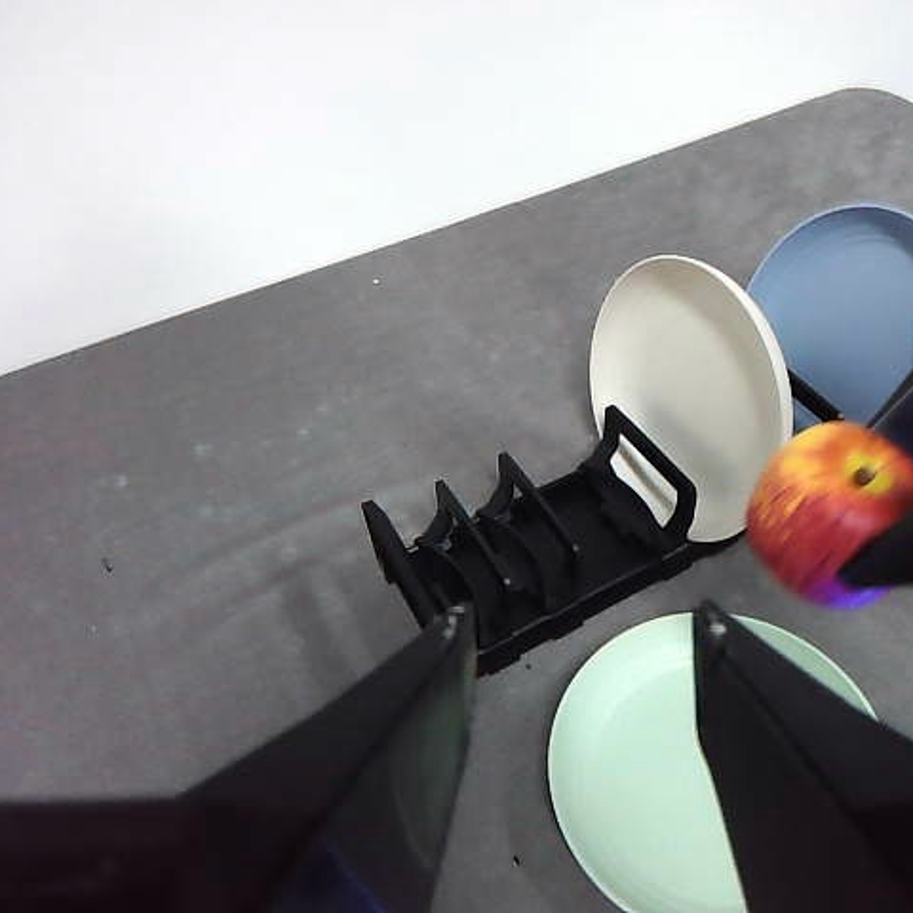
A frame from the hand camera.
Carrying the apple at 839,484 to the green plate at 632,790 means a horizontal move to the left in the frame.
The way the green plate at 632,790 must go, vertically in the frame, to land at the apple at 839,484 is up.
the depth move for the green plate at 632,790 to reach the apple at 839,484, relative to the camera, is closer
